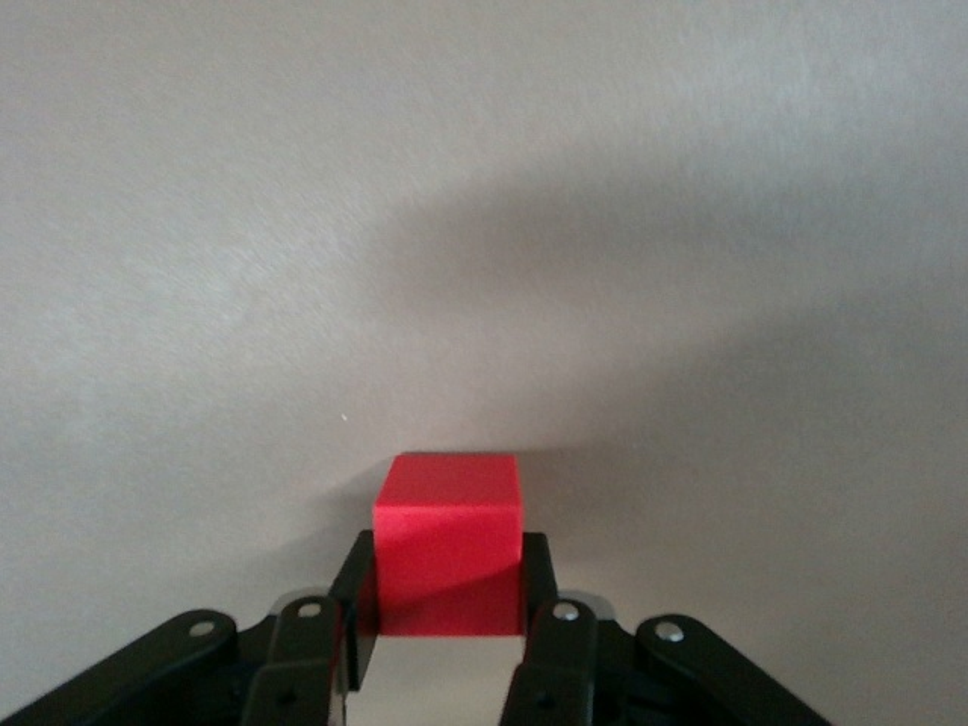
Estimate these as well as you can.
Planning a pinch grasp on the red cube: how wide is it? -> ~3.5 cm
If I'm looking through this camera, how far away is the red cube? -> ~14.0 cm
